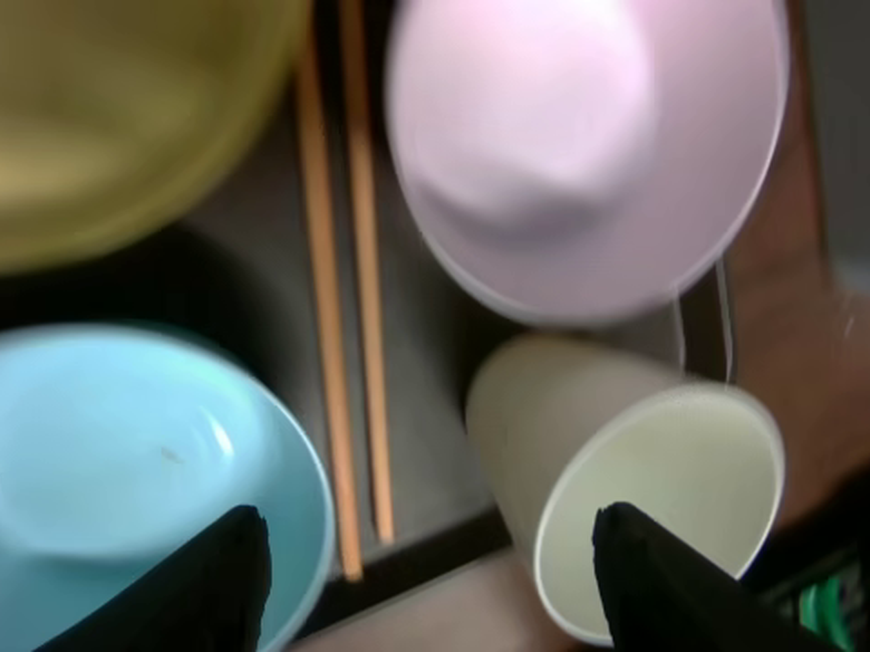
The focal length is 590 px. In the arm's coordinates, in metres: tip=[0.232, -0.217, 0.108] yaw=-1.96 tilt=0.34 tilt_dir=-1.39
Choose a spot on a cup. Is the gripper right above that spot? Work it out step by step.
Cup: pixel (600, 431)
Spot straight below the gripper: (326, 336)
Offset right in the image ≈ 0.058 m
Offset up in the image ≈ -0.007 m
Image right, in the arm's axes = (cos(yaw), sin(yaw)) = (cos(-1.96), sin(-1.96)) = (-0.379, -0.925)
Image up, in the arm's axes = (-sin(yaw), cos(yaw)) = (0.925, -0.379)
Move = offset right · image right + offset up · image up = 0.058 · (-0.379, -0.925) + (-0.007) · (0.925, -0.379) = (-0.028, -0.051) m
Target = tip + move = (0.232, -0.217) + (-0.028, -0.051) = (0.204, -0.268) m
Distance to move = √((-0.028)² + (-0.051)²) = 0.058 m
Lined up (within 0.02 m)? 0.058 ≥ 0.02, so no
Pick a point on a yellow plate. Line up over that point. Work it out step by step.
Yellow plate: pixel (53, 116)
Spot straight below the gripper: (326, 336)
Offset right in the image ≈ -0.074 m
Offset up in the image ≈ 0.070 m
Image right, in the arm's axes = (cos(yaw), sin(yaw)) = (cos(-1.96), sin(-1.96)) = (-0.379, -0.925)
Image up, in the arm's axes = (-sin(yaw), cos(yaw)) = (0.925, -0.379)
Move = offset right · image right + offset up · image up = -0.074 · (-0.379, -0.925) + 0.070 · (0.925, -0.379) = (0.093, 0.042) m
Target = tip + move = (0.232, -0.217) + (0.093, 0.042) = (0.325, -0.175) m
Distance to move = √(0.093² + 0.042²) = 0.102 m
Lined up before moving (within 0.02 m)? 0.102 ≥ 0.02, so no
